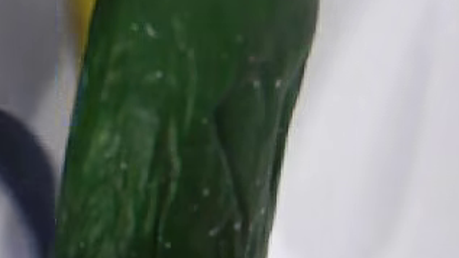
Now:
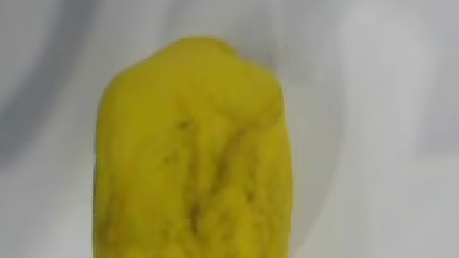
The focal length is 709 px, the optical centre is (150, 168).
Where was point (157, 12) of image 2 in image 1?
out of view
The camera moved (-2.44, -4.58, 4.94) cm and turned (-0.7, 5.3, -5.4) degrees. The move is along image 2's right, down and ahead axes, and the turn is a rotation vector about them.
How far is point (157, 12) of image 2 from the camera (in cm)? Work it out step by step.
Match in image 1: out of view, so can't triangulate
Depth by eye ≈ 17.7 cm
